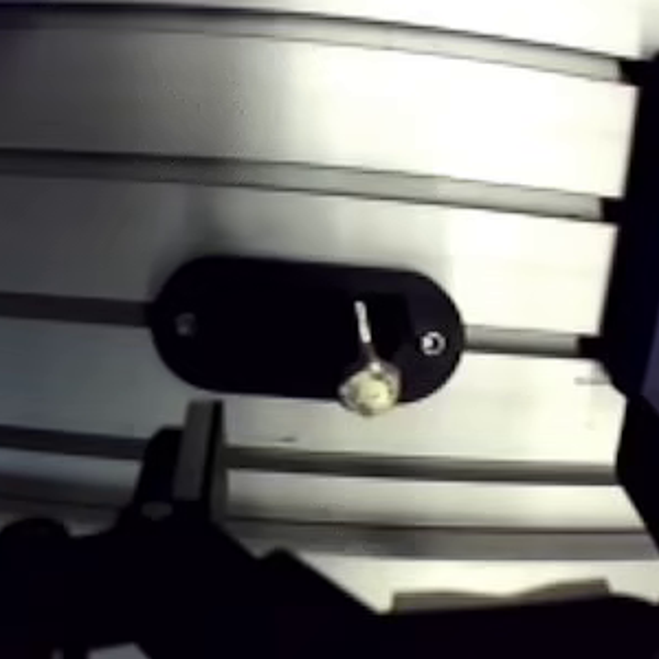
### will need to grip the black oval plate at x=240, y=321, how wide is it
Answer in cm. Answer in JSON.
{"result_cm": 4.5}

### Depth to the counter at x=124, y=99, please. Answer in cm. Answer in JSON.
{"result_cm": 26.7}

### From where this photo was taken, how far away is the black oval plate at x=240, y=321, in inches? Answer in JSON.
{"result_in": 10.9}

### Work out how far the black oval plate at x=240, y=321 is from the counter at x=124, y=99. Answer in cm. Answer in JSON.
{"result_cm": 8.3}

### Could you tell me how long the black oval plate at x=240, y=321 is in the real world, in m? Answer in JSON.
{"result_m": 0.106}

